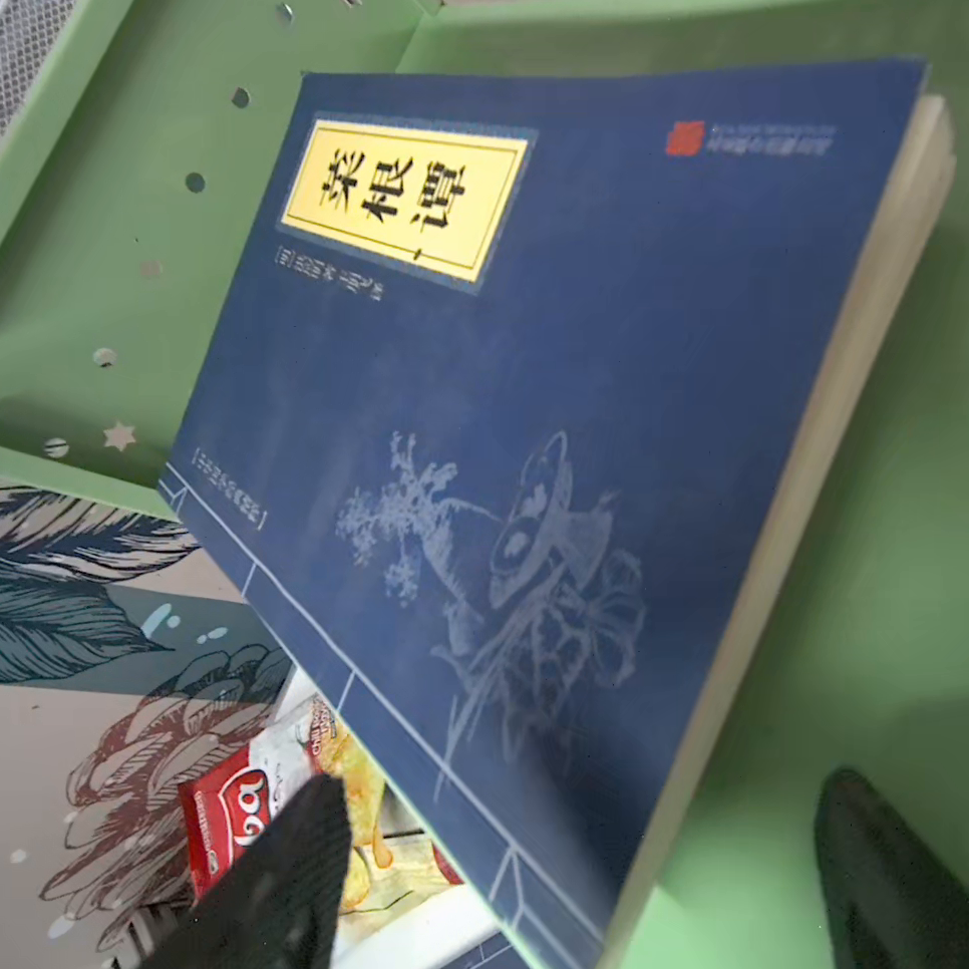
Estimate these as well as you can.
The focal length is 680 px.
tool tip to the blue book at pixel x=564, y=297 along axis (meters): 0.062
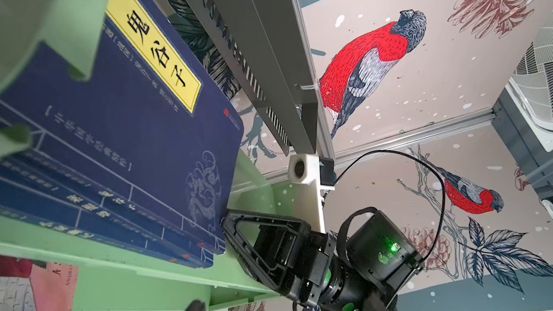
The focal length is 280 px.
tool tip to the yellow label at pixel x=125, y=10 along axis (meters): 0.120
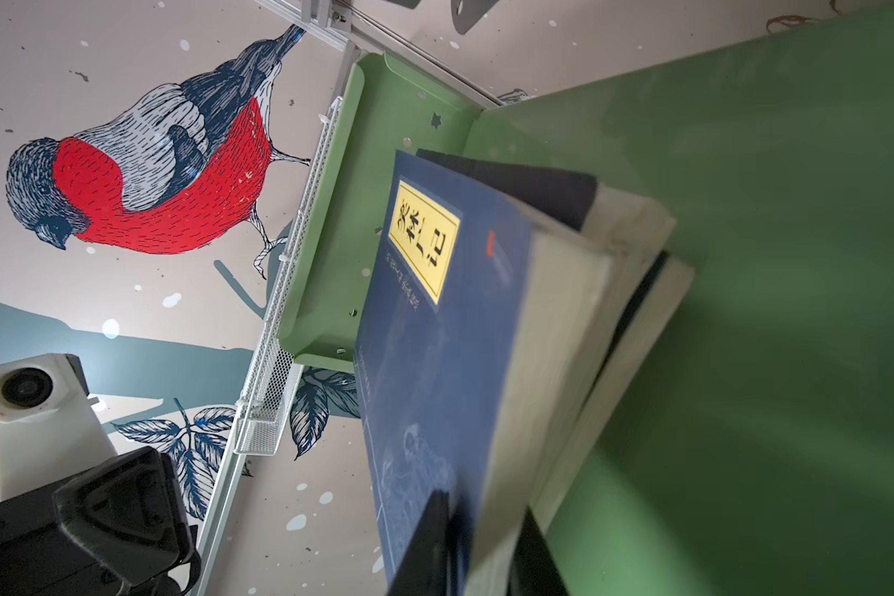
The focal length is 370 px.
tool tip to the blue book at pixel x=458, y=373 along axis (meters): 0.020
